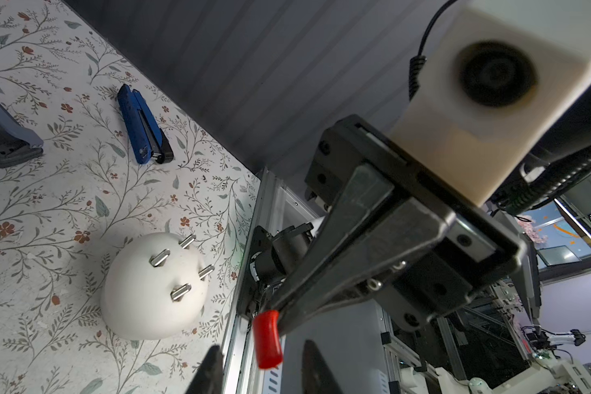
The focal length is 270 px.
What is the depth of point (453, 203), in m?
0.124
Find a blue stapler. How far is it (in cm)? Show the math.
Location: (151, 146)
Opposite edges: (126, 130), (154, 120)
Span in pixels = √((154 − 126)² + (130 − 120)²) = 30 px
Actual span ≈ 5.3 cm
Distance = focal length × actual span ÷ span in pixels = 270 × 5.3 ÷ 30 = 47.7 cm
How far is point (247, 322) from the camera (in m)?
0.482
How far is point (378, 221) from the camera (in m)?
0.117
